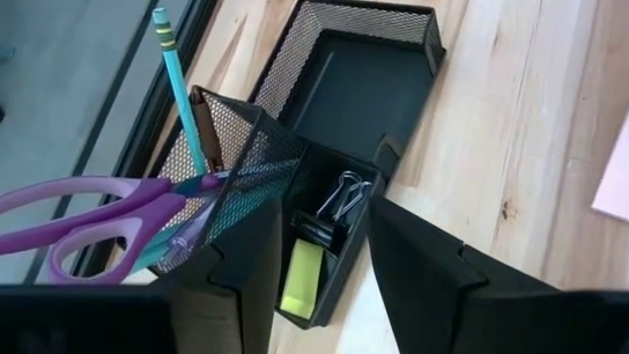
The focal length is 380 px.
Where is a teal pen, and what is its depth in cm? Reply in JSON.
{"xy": [165, 35], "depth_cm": 18.2}
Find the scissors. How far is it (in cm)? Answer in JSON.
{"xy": [132, 218], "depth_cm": 18.0}
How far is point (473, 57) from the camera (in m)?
0.254
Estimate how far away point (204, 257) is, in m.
0.069
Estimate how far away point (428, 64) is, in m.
0.243
